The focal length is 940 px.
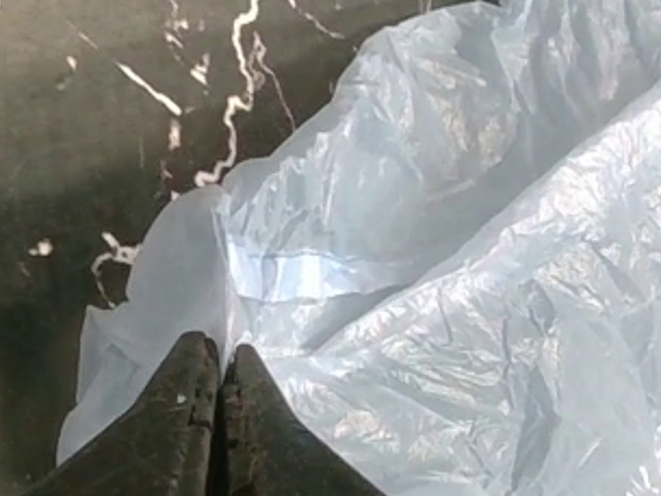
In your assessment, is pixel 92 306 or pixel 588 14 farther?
pixel 588 14

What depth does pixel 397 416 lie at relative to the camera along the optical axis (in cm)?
20.3

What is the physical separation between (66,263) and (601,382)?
134mm

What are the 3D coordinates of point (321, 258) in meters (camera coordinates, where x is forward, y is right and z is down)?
(0.193, -0.002, 0.002)

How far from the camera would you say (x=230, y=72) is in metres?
0.210

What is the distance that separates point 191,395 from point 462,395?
0.111 metres

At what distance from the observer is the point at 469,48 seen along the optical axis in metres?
0.225

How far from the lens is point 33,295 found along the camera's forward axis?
0.640ft

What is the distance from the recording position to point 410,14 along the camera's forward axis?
234 mm

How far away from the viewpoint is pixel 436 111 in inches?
8.52

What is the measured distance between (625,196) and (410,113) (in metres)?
0.058

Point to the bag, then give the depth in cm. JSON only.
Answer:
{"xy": [631, 263], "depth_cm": 23.9}

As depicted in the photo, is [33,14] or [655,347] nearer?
[33,14]

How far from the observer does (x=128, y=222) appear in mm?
204

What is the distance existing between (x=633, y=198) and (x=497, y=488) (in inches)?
3.01

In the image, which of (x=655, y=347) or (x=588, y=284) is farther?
(x=655, y=347)

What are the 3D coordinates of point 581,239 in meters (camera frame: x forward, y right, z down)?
(0.226, 0.058, -0.002)

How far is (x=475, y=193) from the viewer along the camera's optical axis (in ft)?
0.711
